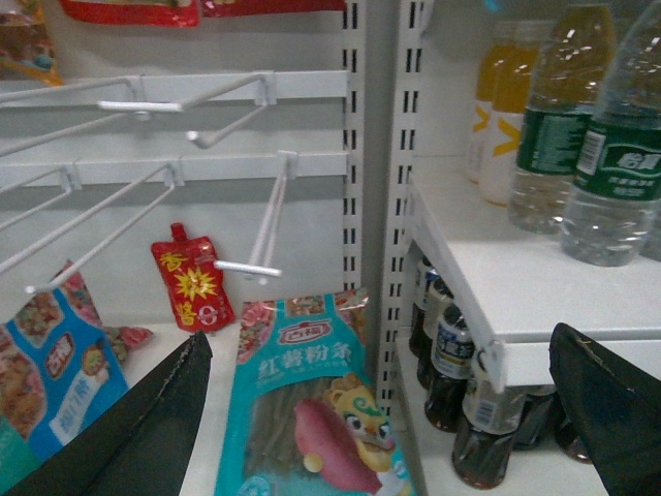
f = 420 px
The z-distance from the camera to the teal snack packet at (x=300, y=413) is 45 centimetres.
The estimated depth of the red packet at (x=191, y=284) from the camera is 62 centimetres.
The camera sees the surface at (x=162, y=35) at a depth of 46 centimetres.
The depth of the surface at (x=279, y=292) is 67 centimetres.
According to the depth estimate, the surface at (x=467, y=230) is 41 centimetres from the camera.
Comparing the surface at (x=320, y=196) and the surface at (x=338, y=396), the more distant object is the surface at (x=320, y=196).
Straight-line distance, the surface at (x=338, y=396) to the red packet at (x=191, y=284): 29 centimetres.
